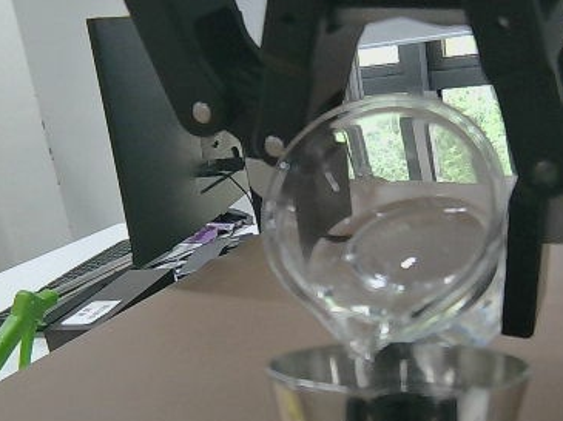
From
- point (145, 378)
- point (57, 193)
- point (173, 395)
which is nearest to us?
point (173, 395)

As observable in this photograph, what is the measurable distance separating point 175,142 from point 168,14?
36.00 inches

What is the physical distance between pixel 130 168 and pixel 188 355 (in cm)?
31.6

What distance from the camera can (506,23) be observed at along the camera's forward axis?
0.434 ft

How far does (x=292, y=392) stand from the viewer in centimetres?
11.6

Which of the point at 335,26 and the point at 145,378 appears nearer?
the point at 335,26

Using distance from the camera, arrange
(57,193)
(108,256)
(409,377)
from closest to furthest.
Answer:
(409,377)
(108,256)
(57,193)

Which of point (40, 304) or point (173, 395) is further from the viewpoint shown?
point (40, 304)

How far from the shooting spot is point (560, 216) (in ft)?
0.494

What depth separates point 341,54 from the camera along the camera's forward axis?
0.535 ft

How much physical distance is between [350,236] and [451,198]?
0.074ft

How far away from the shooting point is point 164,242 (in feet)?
3.352

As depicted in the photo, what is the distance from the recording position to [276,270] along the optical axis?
0.512 feet

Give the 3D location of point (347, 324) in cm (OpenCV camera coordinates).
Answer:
(1.4, 2.4, 14.6)

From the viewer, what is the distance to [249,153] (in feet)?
0.581

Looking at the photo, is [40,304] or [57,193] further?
[57,193]

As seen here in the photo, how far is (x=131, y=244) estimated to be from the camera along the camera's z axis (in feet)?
3.169

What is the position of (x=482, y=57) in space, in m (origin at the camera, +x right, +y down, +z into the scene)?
(0.039, -0.030, 0.138)

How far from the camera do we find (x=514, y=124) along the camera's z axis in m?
0.145

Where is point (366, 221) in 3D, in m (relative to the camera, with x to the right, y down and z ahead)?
(0.018, 0.002, 0.152)

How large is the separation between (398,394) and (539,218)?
0.201 feet

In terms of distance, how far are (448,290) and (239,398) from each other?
0.508 metres

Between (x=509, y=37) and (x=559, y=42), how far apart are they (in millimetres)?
14
